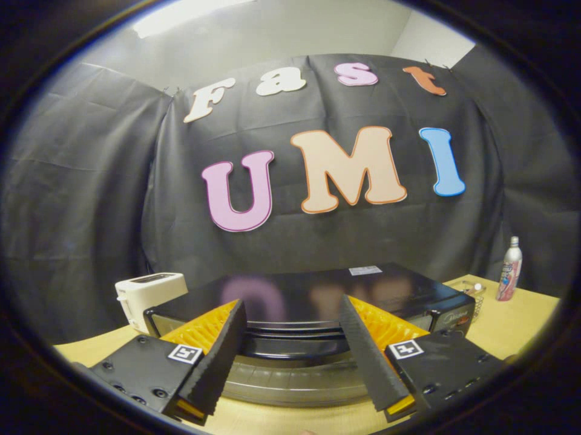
What is the distance between the camera and the spot at [357, 121]? [mm] No need to be exact. -> 601 millimeters
What's the camera's distance to the spot at [416, 225]? [mm] No need to be exact. -> 554 millimeters
How much is the distance from the spot at [273, 315] to the spot at [414, 157]? [mm] No need to be exact. -> 685 millimeters
How far is the spot at [273, 315] from me, looking through this camera? [mm] No need to be exact. -> 169 millimeters
